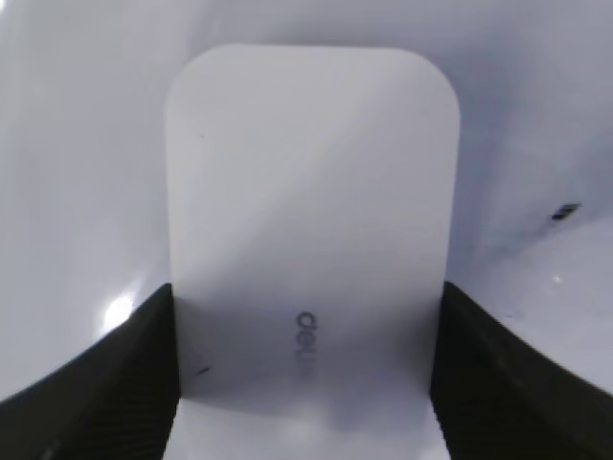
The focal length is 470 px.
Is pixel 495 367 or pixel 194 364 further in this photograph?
pixel 194 364

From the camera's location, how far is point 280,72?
9.4 cm

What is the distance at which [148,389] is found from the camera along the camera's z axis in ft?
0.301

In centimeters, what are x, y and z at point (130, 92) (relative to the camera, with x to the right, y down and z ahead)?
(-5.0, -3.4, 13.3)

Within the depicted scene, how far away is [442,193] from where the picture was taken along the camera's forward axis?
0.329 feet

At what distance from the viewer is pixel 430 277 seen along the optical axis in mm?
105

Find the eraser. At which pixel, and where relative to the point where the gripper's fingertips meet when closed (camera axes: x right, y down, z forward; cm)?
[310,229], offset (0.2, -2.2, -2.0)

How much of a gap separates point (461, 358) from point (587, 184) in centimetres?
7.6

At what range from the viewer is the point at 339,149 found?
9.7 cm

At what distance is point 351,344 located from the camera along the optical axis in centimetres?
10.9

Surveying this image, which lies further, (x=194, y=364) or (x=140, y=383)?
(x=194, y=364)

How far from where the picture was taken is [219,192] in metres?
0.100

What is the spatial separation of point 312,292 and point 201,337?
1.11 inches

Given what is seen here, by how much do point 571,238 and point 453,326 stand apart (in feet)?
0.230

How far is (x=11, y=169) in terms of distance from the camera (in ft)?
0.468

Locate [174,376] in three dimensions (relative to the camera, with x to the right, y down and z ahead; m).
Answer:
(-0.030, 0.037, 0.108)

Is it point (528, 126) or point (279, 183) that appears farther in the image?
point (528, 126)

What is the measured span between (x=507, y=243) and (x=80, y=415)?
123 mm
